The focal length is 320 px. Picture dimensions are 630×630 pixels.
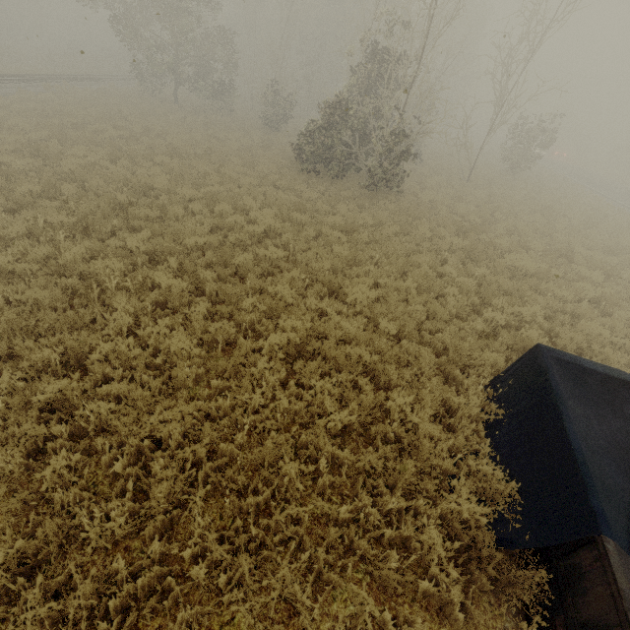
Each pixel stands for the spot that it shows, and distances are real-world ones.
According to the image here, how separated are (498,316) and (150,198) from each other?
38.7 feet

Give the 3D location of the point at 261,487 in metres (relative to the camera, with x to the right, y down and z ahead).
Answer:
(-0.74, 2.39, 4.36)

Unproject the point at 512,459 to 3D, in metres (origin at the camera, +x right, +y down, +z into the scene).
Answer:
(2.91, 2.12, 4.64)

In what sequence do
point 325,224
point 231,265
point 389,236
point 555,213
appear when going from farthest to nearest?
point 555,213, point 389,236, point 325,224, point 231,265

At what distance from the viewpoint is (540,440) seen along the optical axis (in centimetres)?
438

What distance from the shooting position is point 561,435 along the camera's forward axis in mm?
4098

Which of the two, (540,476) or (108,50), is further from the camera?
(108,50)

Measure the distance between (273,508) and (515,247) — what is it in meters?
12.5

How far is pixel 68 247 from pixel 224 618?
7551 millimetres

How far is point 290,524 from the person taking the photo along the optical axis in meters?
4.07

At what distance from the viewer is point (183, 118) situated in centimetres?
2188

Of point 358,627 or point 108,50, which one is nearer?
point 358,627

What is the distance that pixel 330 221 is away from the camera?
1123 centimetres

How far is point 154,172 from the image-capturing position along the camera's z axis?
482 inches

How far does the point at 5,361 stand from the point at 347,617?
247 inches

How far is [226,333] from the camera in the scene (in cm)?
638

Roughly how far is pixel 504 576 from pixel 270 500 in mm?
2979

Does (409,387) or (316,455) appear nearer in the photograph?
(316,455)

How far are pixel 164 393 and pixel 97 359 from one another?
1315mm

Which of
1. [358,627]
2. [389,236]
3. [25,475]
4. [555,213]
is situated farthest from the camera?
[555,213]

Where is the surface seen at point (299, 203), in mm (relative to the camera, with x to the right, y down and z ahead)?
(-577, -4223, 11906)

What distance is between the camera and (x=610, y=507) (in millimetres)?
3438

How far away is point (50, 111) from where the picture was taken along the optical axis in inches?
708
